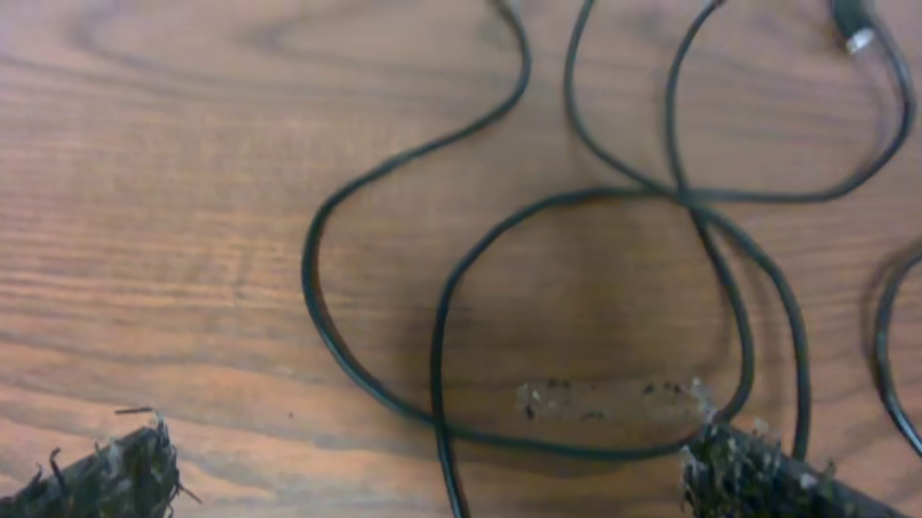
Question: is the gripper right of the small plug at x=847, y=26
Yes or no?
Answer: no

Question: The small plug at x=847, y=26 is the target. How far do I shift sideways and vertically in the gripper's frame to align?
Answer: 25.3 centimeters right, 8.4 centimeters up

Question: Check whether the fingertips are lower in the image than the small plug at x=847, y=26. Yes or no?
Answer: yes

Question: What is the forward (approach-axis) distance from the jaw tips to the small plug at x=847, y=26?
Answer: 27.1 centimeters

